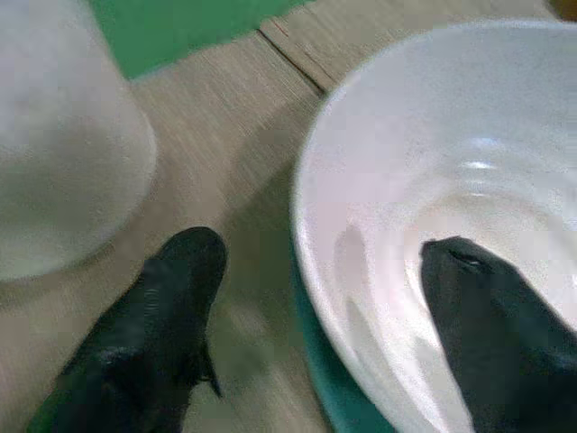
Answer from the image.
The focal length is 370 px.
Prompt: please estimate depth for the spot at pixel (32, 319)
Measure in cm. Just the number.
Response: 13.6

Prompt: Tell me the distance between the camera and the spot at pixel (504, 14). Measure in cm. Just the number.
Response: 22.9

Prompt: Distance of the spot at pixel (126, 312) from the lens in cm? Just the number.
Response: 6.5

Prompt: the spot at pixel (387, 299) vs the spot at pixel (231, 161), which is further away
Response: spot at pixel (231, 161)

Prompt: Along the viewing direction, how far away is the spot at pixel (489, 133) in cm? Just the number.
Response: 15.3

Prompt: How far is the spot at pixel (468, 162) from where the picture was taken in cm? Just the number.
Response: 15.6

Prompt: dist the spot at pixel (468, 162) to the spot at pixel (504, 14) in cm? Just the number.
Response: 14.0

